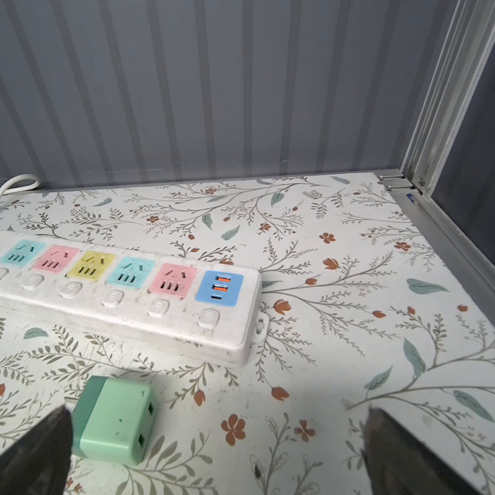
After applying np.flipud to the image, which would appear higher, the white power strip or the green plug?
The green plug
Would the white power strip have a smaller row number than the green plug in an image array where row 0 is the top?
Yes
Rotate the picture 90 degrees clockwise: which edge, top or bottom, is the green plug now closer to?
Top
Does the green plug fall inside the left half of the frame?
Yes
